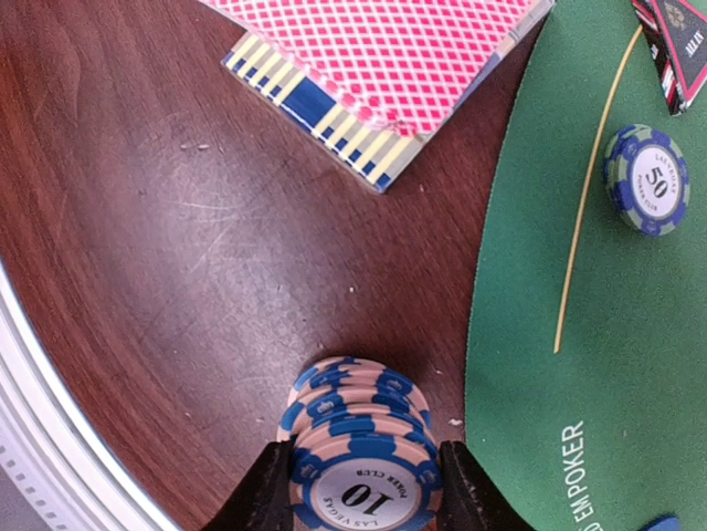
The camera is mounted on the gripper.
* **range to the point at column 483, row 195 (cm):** 12.1
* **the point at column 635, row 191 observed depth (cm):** 10.6
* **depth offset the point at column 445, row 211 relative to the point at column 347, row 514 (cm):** 4.2
